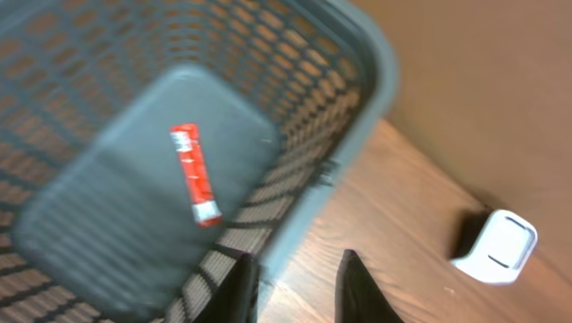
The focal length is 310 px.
**Question:** Distance of point (334, 231) from the lens? (in centimeters)
**Answer:** 54.0 cm

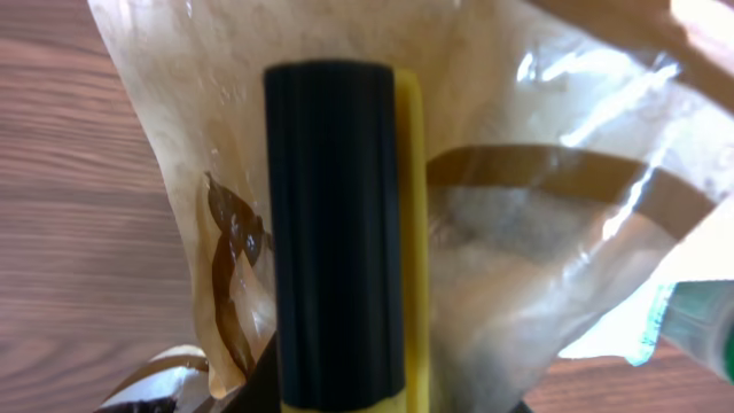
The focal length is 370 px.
**Question:** Distance of point (186, 84) from the lens? (in centimeters)
**Answer:** 18.4 cm

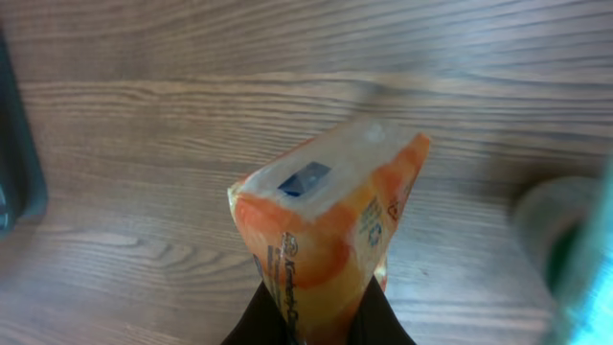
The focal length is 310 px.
**Question:** Distance of point (392, 94) from the lens? (in centimeters)
**Answer:** 21.8 cm

